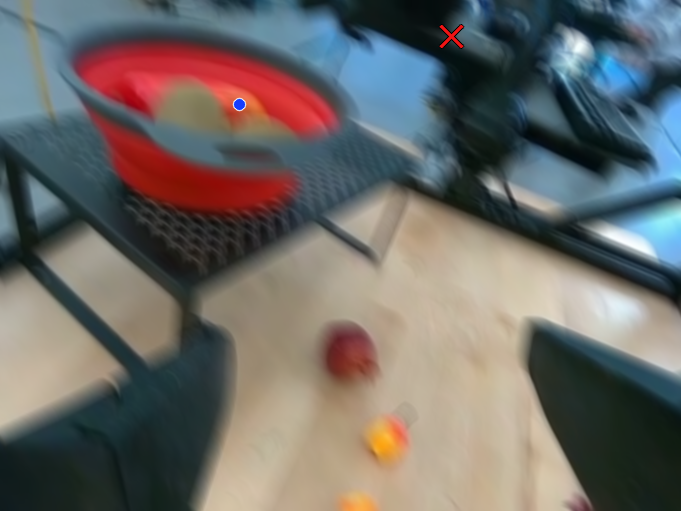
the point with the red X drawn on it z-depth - 42.5 inches
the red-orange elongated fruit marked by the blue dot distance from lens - 14.0 inches
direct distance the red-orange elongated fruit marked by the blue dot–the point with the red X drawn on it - 35.1 inches
